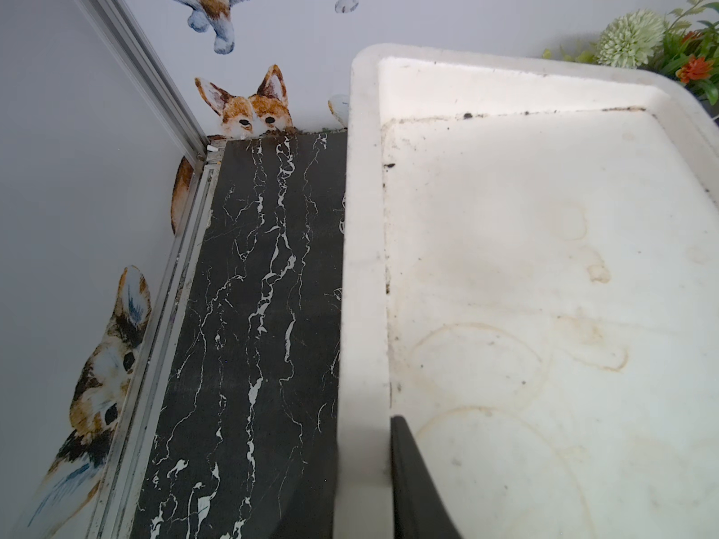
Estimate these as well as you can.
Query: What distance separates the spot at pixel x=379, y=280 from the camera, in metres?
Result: The depth is 0.099m.
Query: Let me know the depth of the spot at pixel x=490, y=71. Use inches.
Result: It's roughly 5.9in from the lens.
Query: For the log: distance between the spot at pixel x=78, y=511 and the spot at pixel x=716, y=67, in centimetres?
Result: They're about 82.3cm apart.
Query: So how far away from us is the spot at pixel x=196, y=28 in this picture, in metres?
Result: 0.418m from the camera.
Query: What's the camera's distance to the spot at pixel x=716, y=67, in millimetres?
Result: That's 306mm.
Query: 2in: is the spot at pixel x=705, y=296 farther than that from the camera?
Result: Yes
